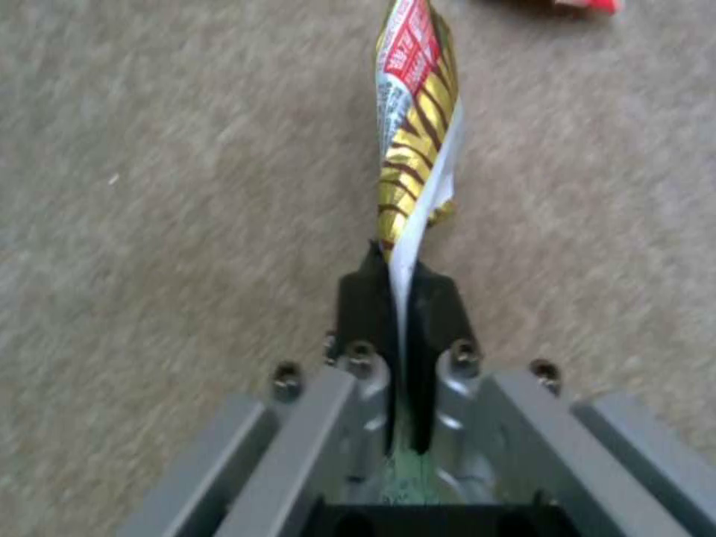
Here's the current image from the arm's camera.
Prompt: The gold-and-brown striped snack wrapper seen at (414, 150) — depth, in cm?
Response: 12.1 centimetres

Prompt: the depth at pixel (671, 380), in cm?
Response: 15.5 centimetres

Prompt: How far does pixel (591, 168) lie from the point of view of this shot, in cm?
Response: 17.7 centimetres

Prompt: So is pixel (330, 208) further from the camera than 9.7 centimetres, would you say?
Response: yes

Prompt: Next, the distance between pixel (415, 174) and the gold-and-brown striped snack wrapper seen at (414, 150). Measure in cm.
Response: 0.6 centimetres

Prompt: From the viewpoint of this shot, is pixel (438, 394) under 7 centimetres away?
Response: no

